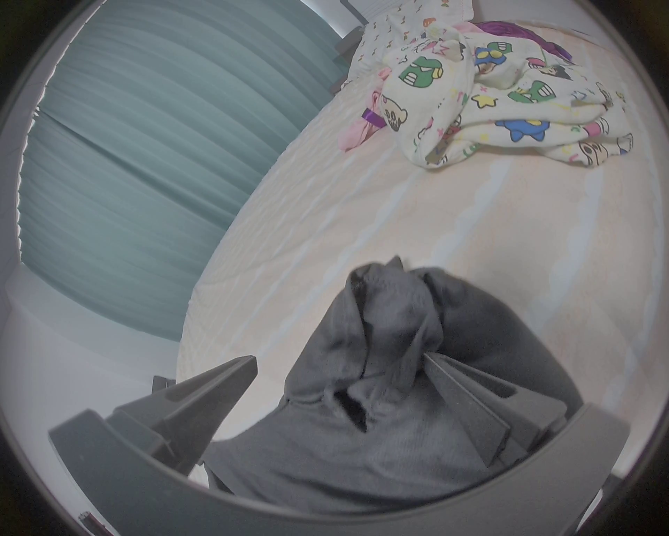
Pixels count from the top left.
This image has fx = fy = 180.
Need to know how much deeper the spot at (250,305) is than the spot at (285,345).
10.7 centimetres
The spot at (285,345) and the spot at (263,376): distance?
5.7 centimetres
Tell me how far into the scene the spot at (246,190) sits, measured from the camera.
118.0 centimetres
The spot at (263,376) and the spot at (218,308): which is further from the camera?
The spot at (218,308)
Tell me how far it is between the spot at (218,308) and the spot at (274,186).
43.0 centimetres
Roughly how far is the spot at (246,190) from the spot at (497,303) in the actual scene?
144.6 centimetres
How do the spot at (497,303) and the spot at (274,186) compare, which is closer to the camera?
The spot at (497,303)
